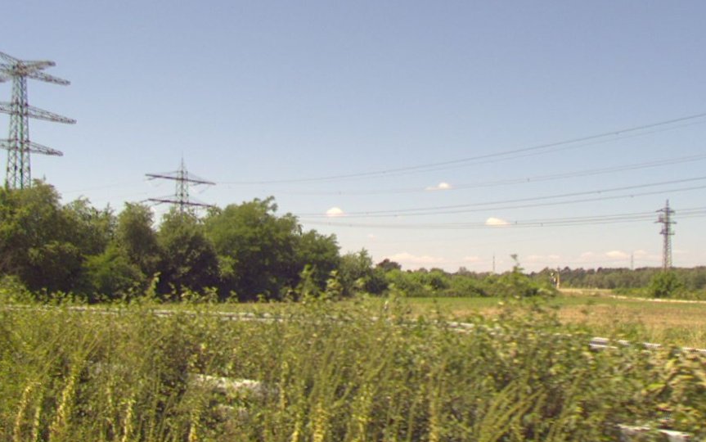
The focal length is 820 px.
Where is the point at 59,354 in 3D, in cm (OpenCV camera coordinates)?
(-251, 112, 684)

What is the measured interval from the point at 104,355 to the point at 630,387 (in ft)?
15.3

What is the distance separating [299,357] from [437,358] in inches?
59.9

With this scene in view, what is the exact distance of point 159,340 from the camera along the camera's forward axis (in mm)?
5990

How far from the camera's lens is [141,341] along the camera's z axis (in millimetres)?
6211

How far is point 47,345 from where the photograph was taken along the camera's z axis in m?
6.76

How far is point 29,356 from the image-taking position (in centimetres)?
713

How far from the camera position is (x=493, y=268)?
4.62m

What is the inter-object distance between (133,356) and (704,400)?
4.62m

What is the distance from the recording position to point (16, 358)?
7202mm

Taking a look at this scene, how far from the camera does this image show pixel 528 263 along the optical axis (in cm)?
456

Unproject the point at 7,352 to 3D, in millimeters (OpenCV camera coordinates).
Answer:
(-3237, 1203, 7508)

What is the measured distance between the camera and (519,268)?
4.54 meters

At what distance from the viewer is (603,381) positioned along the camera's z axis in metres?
3.84

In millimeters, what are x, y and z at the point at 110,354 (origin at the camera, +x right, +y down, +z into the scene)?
(-2051, 1093, 6780)
